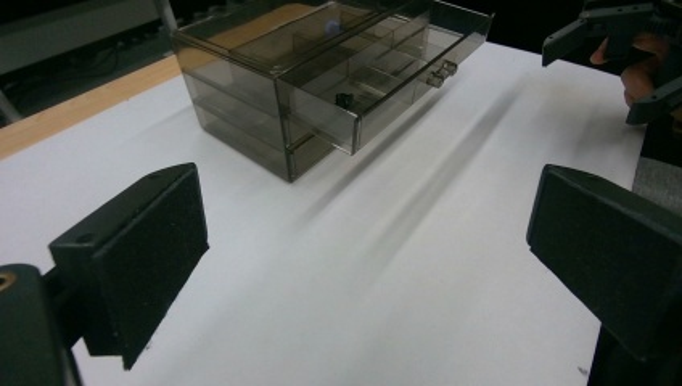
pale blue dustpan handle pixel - pale blue dustpan handle not visible
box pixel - <322, 73>
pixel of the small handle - <438, 74>
